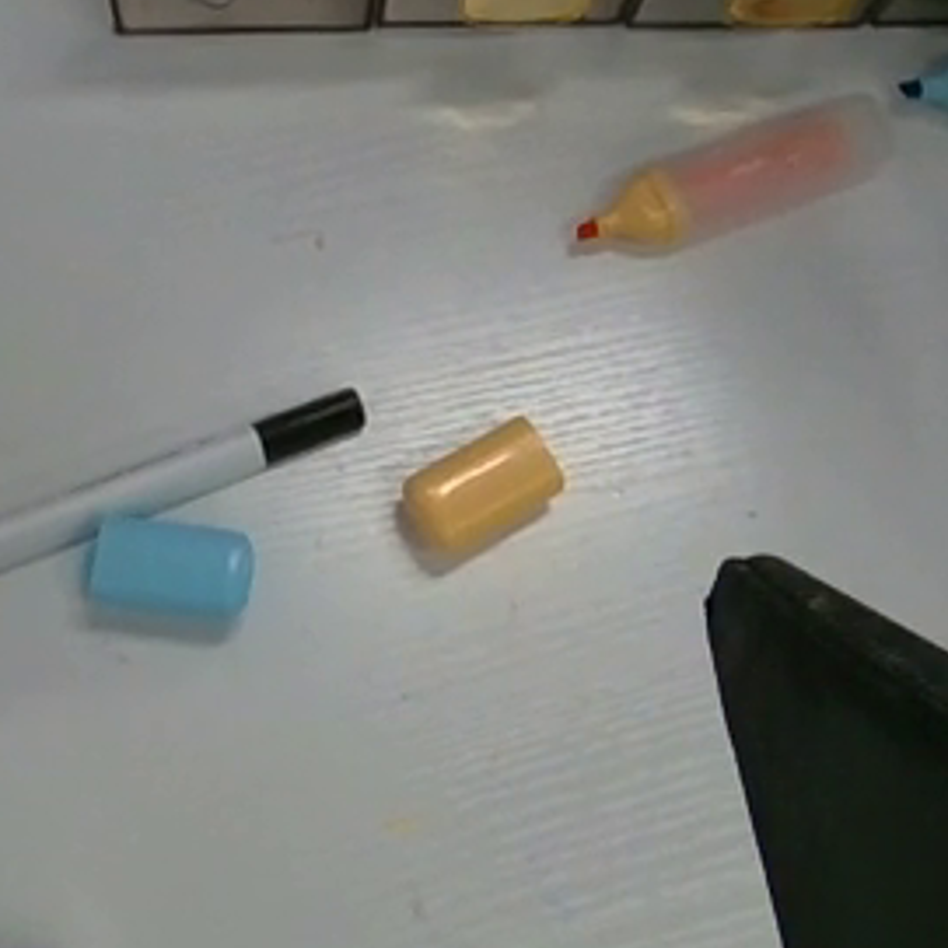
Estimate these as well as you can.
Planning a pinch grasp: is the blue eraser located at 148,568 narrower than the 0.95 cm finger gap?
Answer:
No.
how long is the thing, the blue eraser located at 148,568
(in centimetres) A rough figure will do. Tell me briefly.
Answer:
4 cm or so.
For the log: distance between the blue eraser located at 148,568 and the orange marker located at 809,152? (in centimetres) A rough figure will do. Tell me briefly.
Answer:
Roughly 23 cm in a straight line.
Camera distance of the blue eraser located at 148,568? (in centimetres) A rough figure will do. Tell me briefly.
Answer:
Roughly 35 cm from the viewpoint.
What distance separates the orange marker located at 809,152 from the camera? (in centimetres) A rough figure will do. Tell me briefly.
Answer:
Around 40 cm.
